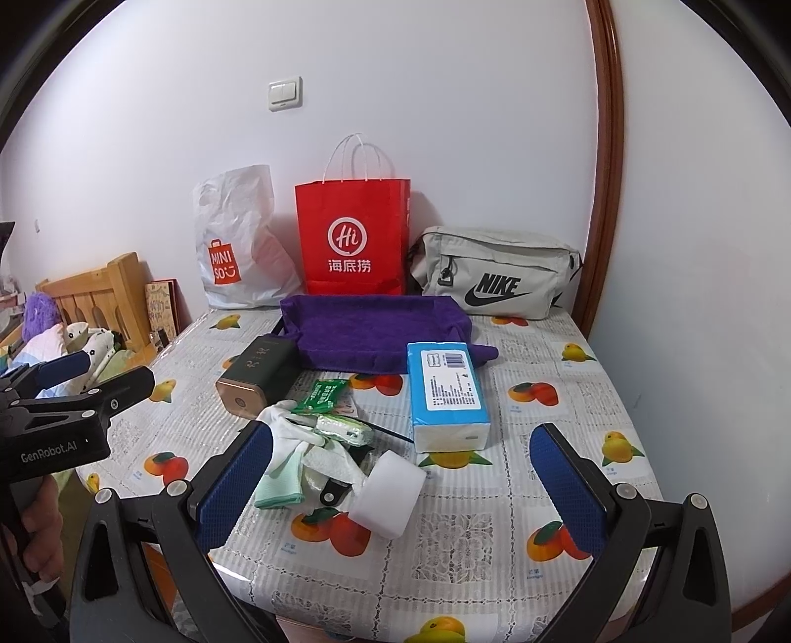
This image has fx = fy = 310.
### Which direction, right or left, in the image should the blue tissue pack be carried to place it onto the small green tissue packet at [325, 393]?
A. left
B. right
A

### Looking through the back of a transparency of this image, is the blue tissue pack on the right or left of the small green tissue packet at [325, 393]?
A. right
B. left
B

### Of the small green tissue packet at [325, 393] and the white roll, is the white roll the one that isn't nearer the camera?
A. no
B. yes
A

